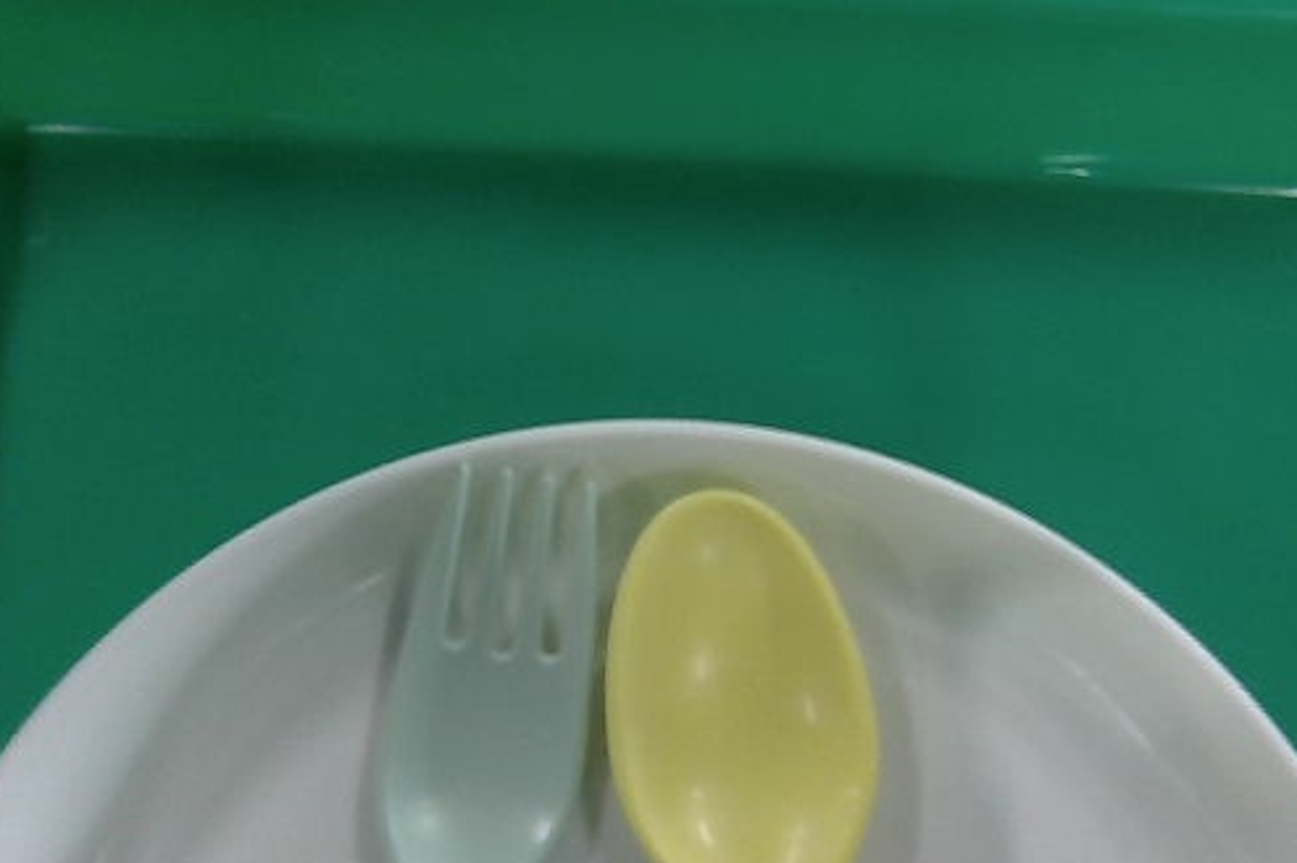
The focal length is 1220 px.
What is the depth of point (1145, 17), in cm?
14.2
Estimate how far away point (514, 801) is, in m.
0.155
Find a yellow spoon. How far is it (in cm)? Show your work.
Location: (743, 730)
Edges: (619, 790), (872, 790)
Span in pixels = 872 - 619 = 253 px
Physical span ≈ 3.2 cm
Depth = focal length * physical span / span in pixels = 1220 * 3.2 / 253 = 15.4 cm
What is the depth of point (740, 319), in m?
0.172
